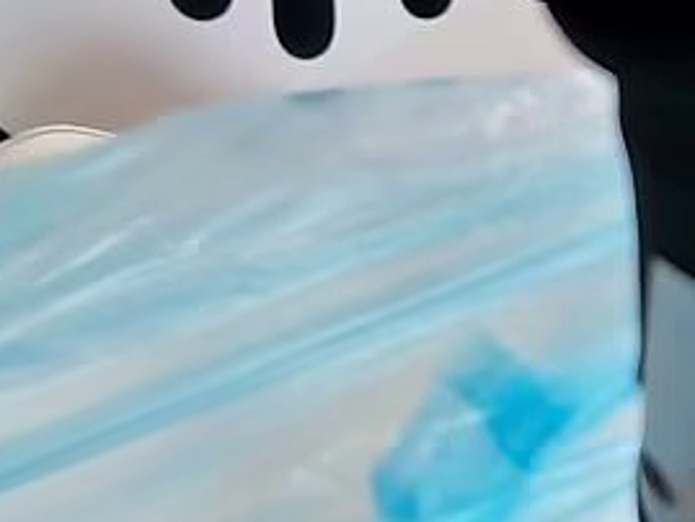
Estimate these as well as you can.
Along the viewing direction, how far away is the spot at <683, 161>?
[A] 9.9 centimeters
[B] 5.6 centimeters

[B]

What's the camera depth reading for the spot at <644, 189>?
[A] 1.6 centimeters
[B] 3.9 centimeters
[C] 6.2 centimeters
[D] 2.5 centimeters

[C]

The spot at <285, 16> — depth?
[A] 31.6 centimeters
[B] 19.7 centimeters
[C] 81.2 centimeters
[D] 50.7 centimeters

[B]

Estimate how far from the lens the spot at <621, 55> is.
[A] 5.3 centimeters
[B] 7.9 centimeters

[A]

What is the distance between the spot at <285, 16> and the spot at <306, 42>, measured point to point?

0.9 centimeters

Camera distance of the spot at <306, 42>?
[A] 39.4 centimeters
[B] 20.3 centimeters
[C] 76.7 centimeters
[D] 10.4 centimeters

[B]

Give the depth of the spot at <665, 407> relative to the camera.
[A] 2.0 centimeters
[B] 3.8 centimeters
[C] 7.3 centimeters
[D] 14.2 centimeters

[C]

